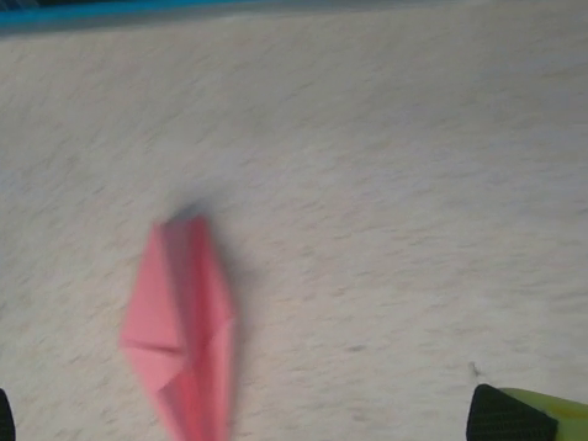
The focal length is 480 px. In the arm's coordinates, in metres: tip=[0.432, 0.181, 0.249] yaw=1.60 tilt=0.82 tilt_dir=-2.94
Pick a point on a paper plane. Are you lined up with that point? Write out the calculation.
Paper plane: at (176, 339)
Spot straight below the gripper: (307, 409)
Gap right in the image ≈ -0.081 m
Gap up in the image ≈ 0.044 m
Image right, in the arm's axes = (cos(yaw), sin(yaw)) = (cos(1.60), sin(1.60)) = (-0.029, 1.000)
Image up, in the arm's axes = (-sin(yaw), cos(yaw)) = (-1.000, -0.029)
Move = gap right × image right + gap up × image up = -0.081 × (-0.029, 1.000) + 0.044 × (-1.000, -0.029) = (-0.042, -0.082) m
Goal = tip + move = (0.432, 0.181) + (-0.042, -0.082) = (0.390, 0.099) m
Distance to move = √((-0.042)² + (-0.082)²) = 0.092 m
Lined up (within 0.02 m)? 0.092 ≥ 0.02, so no
